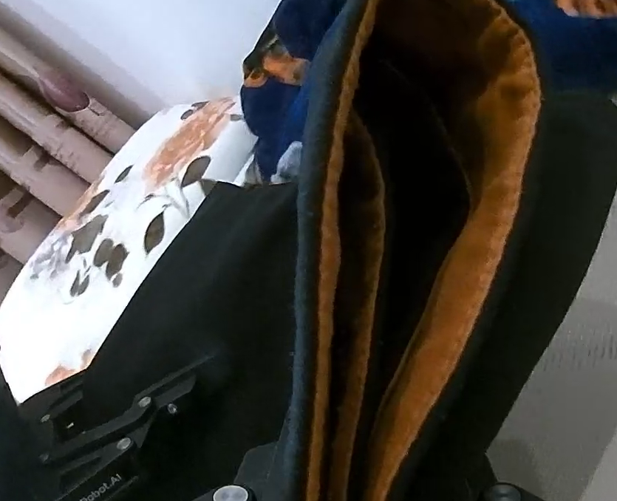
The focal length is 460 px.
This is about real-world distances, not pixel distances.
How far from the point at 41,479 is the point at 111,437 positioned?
0.041 metres

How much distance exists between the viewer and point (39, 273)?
673 millimetres

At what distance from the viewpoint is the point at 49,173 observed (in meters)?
0.855

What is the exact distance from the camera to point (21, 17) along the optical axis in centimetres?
78.6

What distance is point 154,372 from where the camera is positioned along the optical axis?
226 mm

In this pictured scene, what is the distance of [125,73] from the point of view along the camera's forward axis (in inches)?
33.07

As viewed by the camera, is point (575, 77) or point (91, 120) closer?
point (575, 77)

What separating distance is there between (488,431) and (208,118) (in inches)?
25.70

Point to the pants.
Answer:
[512,265]

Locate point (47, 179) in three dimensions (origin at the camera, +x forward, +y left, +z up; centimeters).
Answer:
(84.9, 55.8, 16.2)

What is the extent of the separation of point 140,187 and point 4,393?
51.2 cm

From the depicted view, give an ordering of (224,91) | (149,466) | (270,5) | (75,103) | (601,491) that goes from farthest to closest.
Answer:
(75,103) > (224,91) > (270,5) > (149,466) > (601,491)

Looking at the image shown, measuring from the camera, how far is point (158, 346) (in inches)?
9.26

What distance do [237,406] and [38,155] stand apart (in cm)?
88.5

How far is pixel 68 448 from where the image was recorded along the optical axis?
0.554 feet

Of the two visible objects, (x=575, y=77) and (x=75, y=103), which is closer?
(x=575, y=77)

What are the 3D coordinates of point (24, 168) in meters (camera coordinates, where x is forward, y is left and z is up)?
(0.818, 0.605, 0.186)

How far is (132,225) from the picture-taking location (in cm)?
60.8
